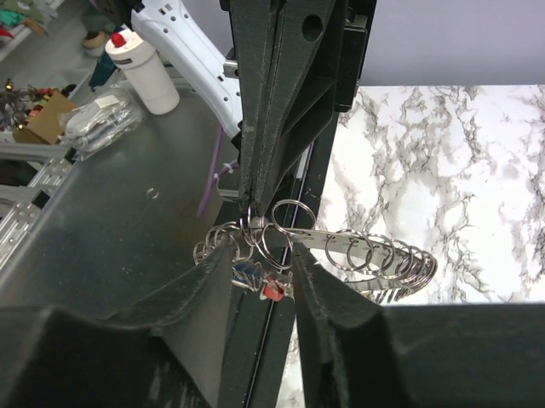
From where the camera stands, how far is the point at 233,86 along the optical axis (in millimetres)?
438

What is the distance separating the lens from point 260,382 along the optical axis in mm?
412

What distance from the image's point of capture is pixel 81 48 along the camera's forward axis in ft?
8.203

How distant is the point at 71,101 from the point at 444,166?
7.230 ft

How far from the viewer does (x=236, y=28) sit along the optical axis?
0.135 m

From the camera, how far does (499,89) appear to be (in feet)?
1.924

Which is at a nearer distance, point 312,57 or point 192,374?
point 192,374

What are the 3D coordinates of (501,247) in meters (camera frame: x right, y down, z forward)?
(0.300, 0.055, 0.436)

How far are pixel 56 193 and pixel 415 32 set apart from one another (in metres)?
0.760

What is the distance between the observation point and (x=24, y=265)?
23.46 inches

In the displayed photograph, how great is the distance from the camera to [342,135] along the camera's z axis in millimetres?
605

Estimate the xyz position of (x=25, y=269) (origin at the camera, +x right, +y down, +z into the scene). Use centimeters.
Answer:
(-44.4, 11.4, 59.0)

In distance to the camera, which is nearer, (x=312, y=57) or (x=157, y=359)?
(x=157, y=359)

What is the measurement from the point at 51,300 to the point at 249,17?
58.7 cm

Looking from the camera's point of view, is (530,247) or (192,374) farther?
(530,247)

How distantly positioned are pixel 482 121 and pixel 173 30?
50.2 centimetres

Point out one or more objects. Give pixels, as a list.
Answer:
- keyring (375, 248)

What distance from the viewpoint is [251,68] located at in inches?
5.43
